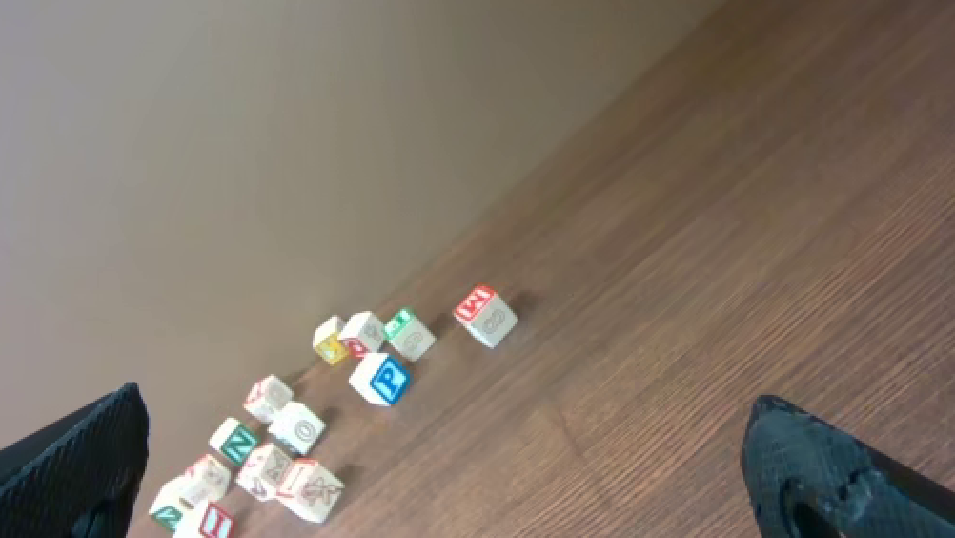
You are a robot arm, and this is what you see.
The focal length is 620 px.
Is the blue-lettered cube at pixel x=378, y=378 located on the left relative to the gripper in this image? Yep
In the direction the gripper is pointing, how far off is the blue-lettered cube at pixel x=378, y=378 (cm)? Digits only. 31.2
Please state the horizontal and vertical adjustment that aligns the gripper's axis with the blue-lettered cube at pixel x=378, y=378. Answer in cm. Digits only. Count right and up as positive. -5.5, -26.2
